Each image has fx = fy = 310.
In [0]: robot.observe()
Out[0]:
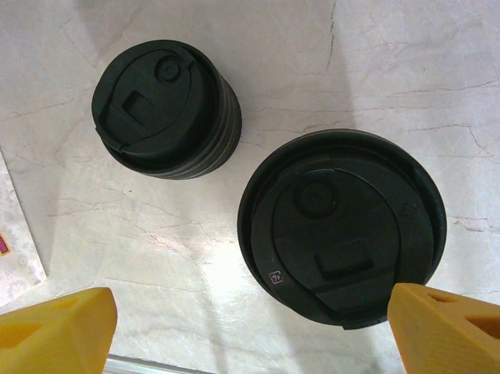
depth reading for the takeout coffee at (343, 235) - 13.7 centimeters
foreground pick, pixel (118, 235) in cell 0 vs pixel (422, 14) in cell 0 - pixel (422, 14) in cell 0
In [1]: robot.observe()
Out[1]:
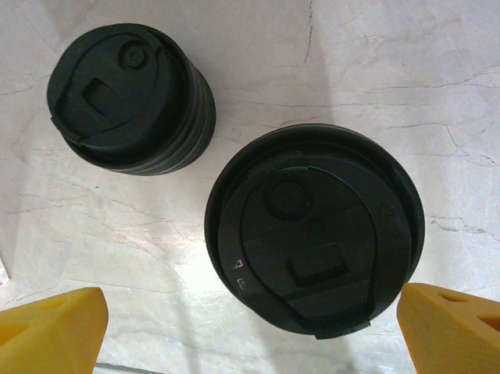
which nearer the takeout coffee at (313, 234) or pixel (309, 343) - the takeout coffee at (313, 234)
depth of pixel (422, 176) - 21.8 centimeters
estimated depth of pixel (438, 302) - 7.6 centimeters
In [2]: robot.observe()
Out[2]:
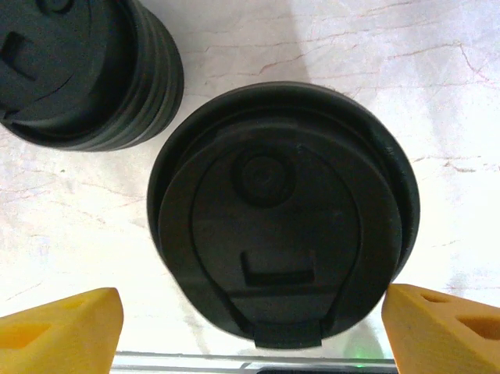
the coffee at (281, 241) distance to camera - 8.2 centimeters
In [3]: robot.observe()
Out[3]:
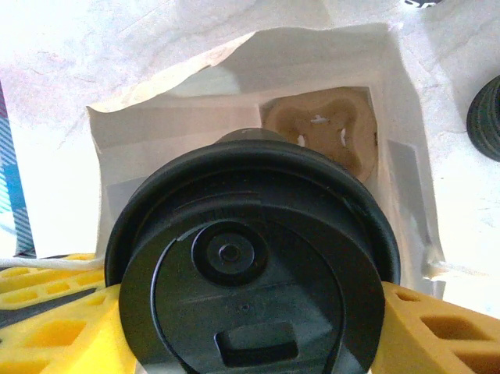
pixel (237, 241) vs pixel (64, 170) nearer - pixel (237, 241)
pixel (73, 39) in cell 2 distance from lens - 12.6 centimeters
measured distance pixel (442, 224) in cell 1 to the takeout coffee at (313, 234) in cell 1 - 15.3 centimeters
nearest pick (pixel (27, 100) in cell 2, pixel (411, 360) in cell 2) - pixel (411, 360) in cell 2
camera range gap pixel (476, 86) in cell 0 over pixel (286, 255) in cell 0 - 6.0 centimeters
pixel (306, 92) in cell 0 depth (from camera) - 22.7 centimeters
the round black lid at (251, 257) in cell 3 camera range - 7.7 centimeters
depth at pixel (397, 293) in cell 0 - 8.9 centimeters
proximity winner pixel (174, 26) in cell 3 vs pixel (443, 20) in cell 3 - pixel (443, 20) in cell 3
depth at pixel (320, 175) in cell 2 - 7.6 centimeters
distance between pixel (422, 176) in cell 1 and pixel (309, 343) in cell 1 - 16.8 centimeters
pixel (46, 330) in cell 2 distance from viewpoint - 6.6 centimeters
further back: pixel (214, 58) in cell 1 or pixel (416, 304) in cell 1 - pixel (214, 58) in cell 1
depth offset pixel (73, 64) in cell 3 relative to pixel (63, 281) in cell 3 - 31.0 centimeters
